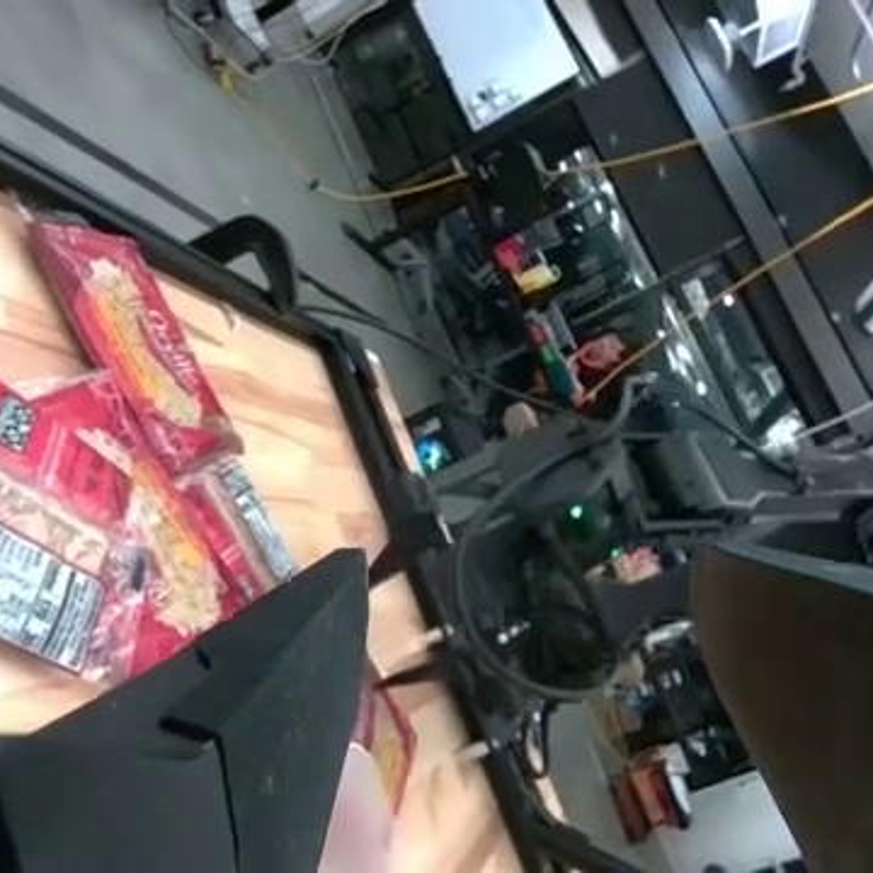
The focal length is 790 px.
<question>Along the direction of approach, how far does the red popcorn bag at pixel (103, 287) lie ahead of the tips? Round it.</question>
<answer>15 inches.</answer>
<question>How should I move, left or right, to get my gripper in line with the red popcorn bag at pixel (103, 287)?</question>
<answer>Left.</answer>
